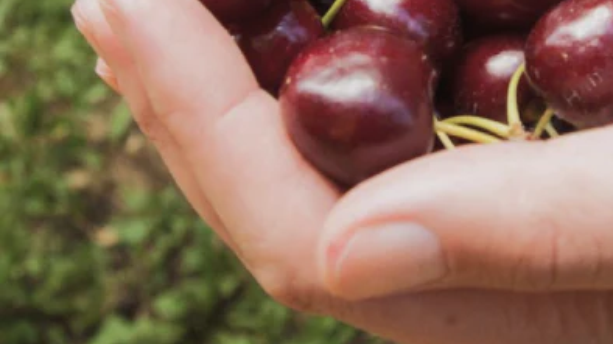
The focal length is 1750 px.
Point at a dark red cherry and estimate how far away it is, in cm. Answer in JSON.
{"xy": [360, 103], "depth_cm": 26.5}
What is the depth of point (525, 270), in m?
0.248
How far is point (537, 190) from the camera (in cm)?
24.6
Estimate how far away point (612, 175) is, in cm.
24.7
